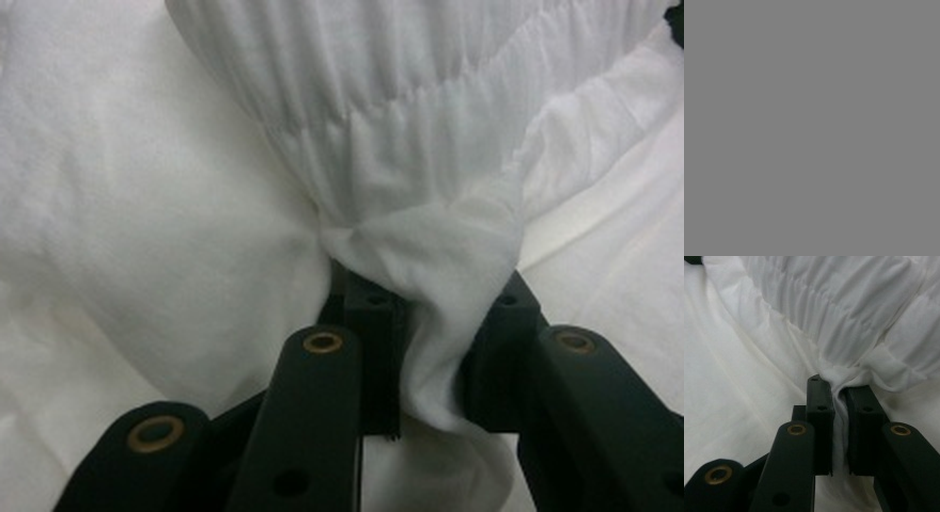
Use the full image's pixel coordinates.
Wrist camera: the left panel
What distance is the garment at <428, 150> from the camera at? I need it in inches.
3.4
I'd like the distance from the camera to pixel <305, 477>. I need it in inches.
1.9
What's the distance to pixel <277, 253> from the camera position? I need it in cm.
10.0
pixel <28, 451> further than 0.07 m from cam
yes
